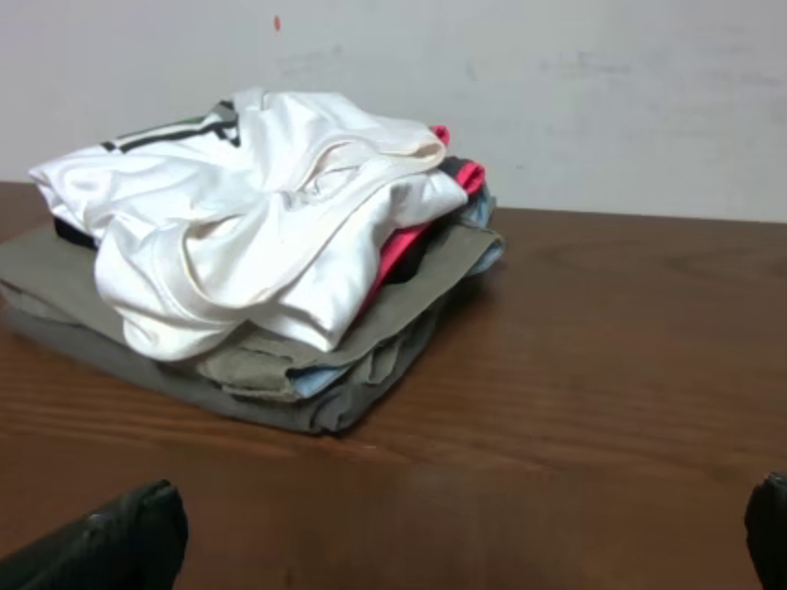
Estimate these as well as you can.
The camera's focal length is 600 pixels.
Compute the depth of the white garment @ (240,220) in camera coordinates. [inches]
13 in
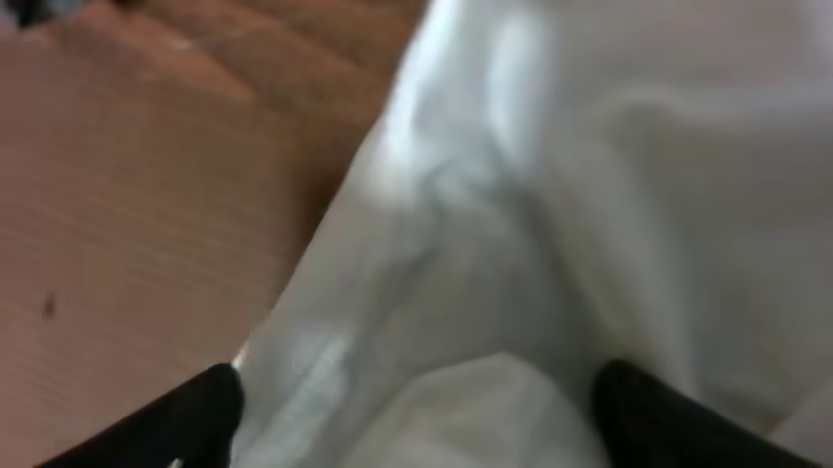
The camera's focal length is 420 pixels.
Compute the depth of the white garment @ (579,219) in camera coordinates. [inches]
4 in
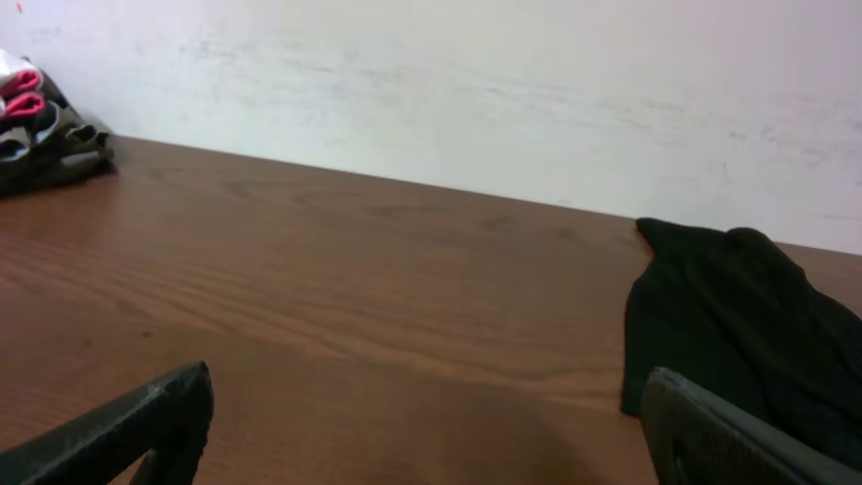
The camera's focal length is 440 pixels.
Compute the depth of the black garment @ (732,322) in camera coordinates. [inches]
15 in
